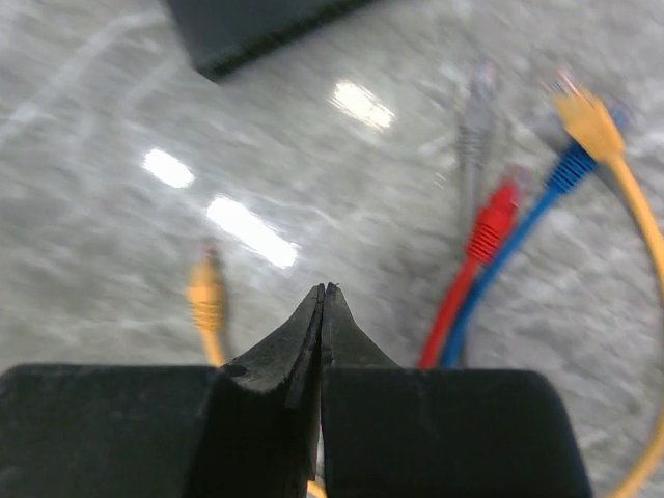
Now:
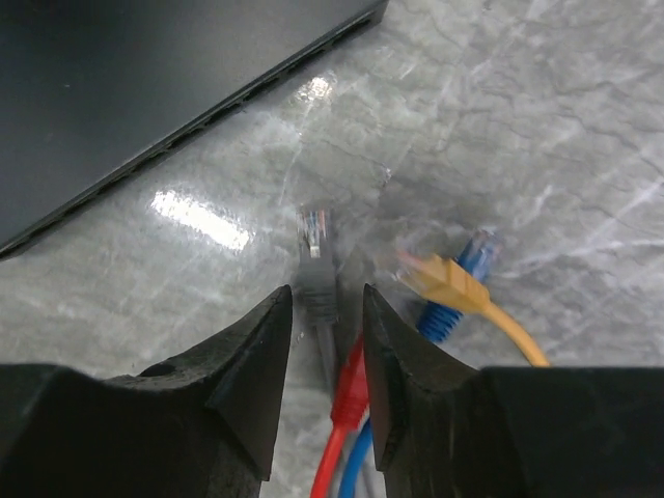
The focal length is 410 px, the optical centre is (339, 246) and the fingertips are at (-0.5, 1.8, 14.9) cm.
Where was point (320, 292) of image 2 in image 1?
[473, 130]
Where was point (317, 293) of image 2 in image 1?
[471, 131]
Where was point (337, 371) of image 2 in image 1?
[476, 209]
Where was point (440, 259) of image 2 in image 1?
[589, 92]
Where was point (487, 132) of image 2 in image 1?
[627, 17]
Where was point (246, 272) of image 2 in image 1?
[402, 120]
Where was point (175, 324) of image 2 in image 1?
[333, 161]
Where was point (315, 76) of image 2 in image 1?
out of view
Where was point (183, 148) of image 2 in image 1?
[368, 8]
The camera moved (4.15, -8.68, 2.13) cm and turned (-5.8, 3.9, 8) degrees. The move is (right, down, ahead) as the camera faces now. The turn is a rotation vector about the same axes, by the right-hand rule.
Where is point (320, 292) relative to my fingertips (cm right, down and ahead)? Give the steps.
In image 1: (473, 130)
Lens distortion: small
With the camera's turn undone = (473, 130) rotated by (5.8, -3.9, -8) degrees = (427, 70)
Parallax in y = 70 - 292 = -222 px
Pixels from centre = 70 - 246 = -176 px
Depth = (focal length × move down - pixels from centre × move ahead) / parallax = (410 × (-8.68) - (-176) × 2.13) / (-222) = (-3558.8 - (-374.88)) / (-222) = -3183.92 / (-222) = 14.3 cm
Right of the camera = (x - centre x) × depth / focal length = (320 - 339) × 14.3 / 410 = -0.7 cm
Down from the camera = (y - centre y) × depth / focal length = (292 - 246) × 14.3 / 410 = 1.6 cm
From the fingertips = (right, down, depth) - fingertips = (-0.7, 1.6, 14.3) - (-0.5, 1.8, 14.9) = (-0.2, -0.2, -0.6) cm
Between the fingers? yes
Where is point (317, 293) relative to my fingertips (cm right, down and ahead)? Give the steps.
In image 1: (471, 131)
Lens distortion: small
With the camera's turn undone = (471, 131) rotated by (5.8, -3.9, -8) degrees = (425, 72)
Parallax in y = 72 - 293 = -221 px
Pixels from centre = 72 - 246 = -174 px
Depth = (focal length × move down - pixels from centre × move ahead) / parallax = (410 × (-8.68) - (-174) × 2.13) / (-221) = (-3558.8 - (-370.62)) / (-221) = -3188.18 / (-221) = 14.4 cm
Right of the camera = (x - centre x) × depth / focal length = (317 - 339) × 14.4 / 410 = -0.8 cm
Down from the camera = (y - centre y) × depth / focal length = (293 - 246) × 14.4 / 410 = 1.7 cm
From the fingertips = (right, down, depth) - fingertips = (-0.8, 1.7, 14.4) - (-0.5, 1.8, 14.9) = (-0.3, -0.1, -0.5) cm
Between the fingers? yes
